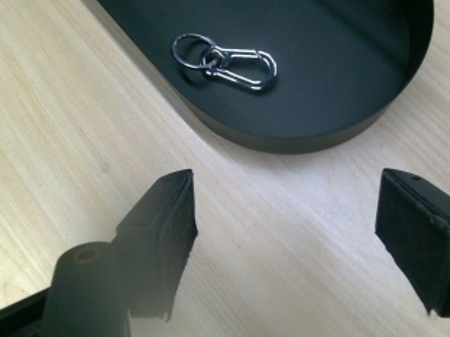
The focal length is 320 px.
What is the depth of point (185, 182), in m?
0.093
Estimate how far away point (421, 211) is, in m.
0.078
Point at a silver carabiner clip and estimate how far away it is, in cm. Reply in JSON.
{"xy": [217, 57], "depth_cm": 19.8}
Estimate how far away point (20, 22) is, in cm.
21.6
